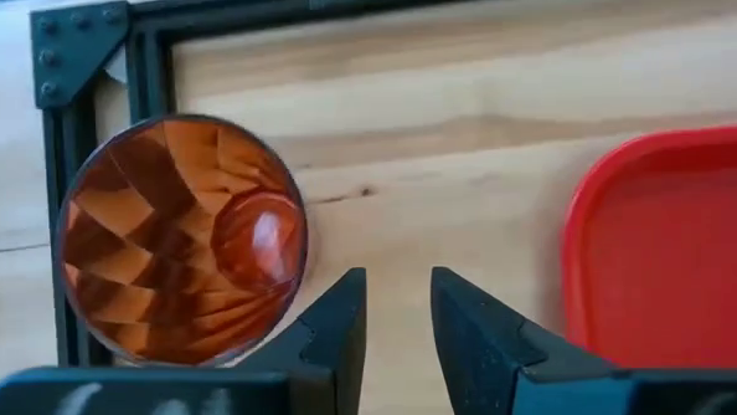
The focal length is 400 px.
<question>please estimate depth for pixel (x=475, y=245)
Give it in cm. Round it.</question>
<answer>25cm.</answer>
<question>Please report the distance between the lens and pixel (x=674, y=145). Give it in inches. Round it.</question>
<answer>9in.</answer>
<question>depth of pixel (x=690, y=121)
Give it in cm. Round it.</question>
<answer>25cm.</answer>
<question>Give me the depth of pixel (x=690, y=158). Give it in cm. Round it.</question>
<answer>23cm.</answer>
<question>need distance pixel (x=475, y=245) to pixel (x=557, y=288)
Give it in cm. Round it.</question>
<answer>6cm.</answer>
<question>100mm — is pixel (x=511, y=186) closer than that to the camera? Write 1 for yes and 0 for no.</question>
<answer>0</answer>
